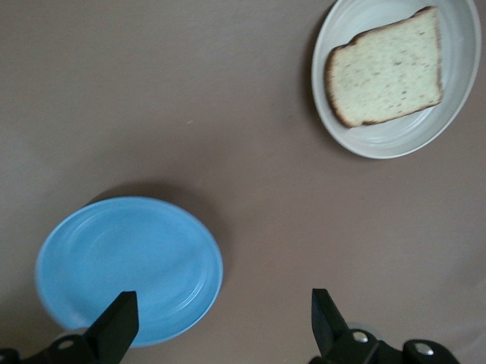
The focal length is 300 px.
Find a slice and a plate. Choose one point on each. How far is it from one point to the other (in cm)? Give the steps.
Slice: at (383, 76), depth ≈ 32.7 cm
Plate: at (140, 244), depth ≈ 33.9 cm
Gap in the image plane ≈ 33.5 cm
Depth gap = 33.9 − 32.7 = 1.2 cm
Straight-line distance = √(gap in the image plane² + depth gap²) = √(33.5² + 1.2²) = 33.5 cm
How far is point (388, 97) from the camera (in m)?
0.335
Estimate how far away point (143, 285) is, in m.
0.357
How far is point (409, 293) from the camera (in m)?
0.460
